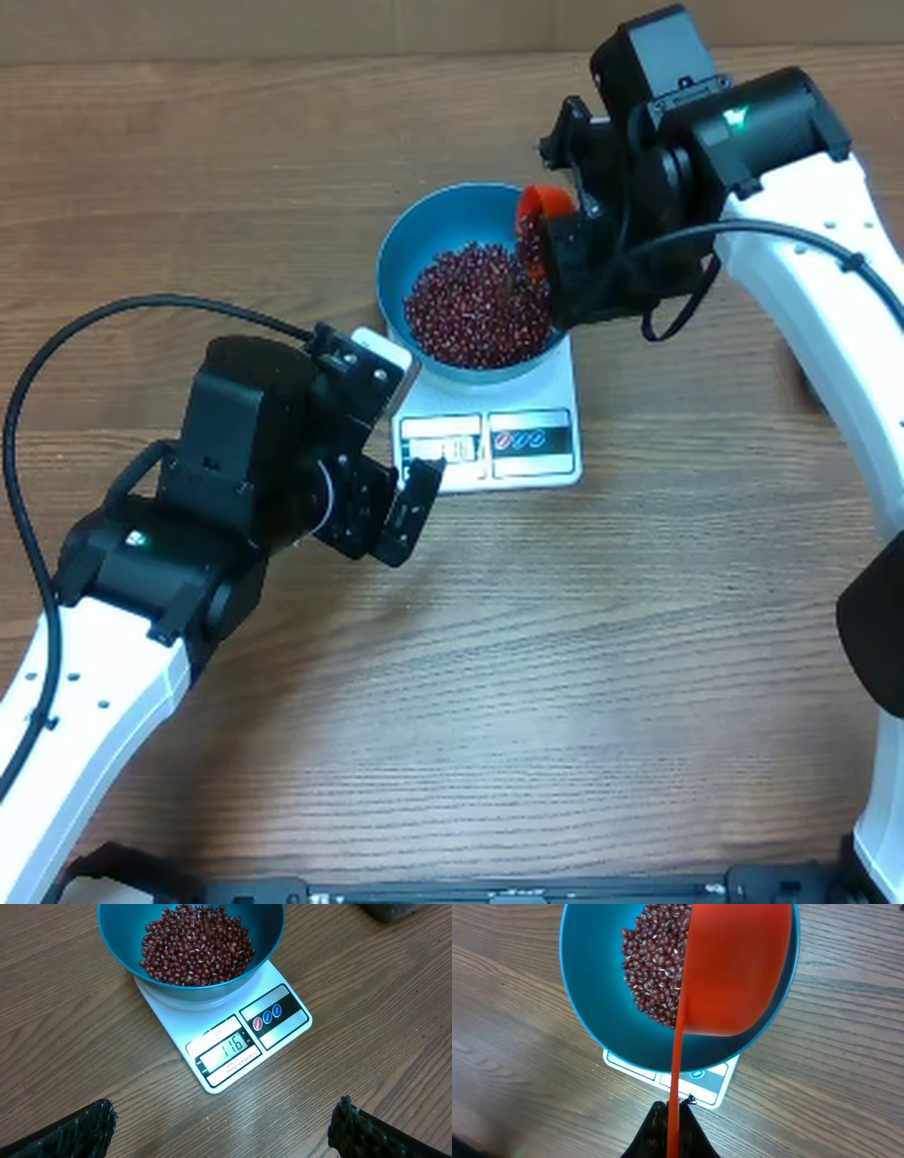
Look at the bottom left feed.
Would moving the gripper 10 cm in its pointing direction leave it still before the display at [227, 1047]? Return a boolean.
True
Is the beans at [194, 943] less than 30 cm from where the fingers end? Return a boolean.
True
